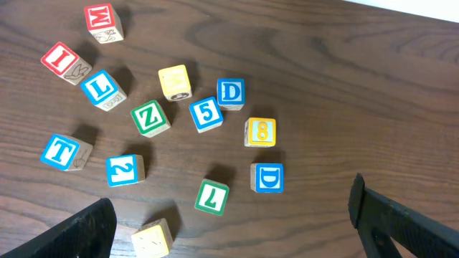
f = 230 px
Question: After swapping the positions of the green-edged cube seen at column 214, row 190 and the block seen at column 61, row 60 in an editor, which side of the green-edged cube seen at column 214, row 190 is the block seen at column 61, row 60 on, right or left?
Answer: right

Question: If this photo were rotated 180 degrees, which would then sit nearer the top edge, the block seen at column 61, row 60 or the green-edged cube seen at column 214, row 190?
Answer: the green-edged cube

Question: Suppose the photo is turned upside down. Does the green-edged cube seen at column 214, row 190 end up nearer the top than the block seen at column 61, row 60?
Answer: yes

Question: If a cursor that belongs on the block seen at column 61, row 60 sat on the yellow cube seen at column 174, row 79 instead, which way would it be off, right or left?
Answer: right

